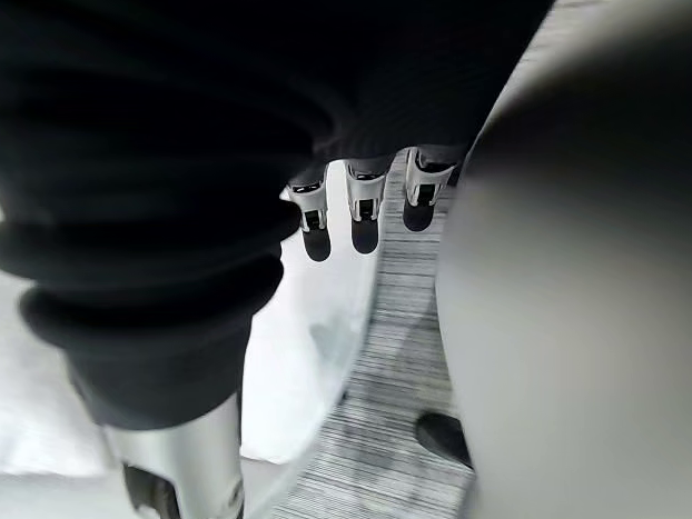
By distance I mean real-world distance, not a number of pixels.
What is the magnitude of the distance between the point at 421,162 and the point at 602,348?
0.255 feet

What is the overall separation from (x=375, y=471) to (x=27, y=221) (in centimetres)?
75.3

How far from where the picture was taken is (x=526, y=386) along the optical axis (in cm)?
10.6

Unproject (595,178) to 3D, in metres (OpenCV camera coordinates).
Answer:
(0.063, -0.020, 0.094)

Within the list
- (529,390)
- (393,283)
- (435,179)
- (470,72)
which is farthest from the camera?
(393,283)

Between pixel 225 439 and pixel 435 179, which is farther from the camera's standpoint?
pixel 435 179

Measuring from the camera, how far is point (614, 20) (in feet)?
0.345

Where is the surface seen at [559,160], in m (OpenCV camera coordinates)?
(0.058, -0.027, 0.102)

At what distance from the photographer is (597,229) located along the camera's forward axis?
0.092 meters

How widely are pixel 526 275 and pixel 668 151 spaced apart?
0.041m

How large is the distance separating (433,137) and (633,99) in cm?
4.9

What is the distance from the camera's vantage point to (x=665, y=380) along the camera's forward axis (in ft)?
0.263

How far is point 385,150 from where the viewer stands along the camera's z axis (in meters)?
0.094

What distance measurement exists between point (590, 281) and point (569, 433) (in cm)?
4.2

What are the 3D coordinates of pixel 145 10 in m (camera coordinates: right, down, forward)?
(-0.022, -0.027, 0.038)

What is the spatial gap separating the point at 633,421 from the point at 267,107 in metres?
0.105

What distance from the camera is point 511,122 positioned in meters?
0.117

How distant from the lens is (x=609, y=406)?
0.289 feet

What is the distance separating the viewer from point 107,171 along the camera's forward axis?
4.0cm

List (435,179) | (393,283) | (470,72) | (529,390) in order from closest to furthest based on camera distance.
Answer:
(470,72), (529,390), (435,179), (393,283)

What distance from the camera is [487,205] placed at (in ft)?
0.391

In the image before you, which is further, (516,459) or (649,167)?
(516,459)

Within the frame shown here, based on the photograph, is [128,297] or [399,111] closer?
[128,297]
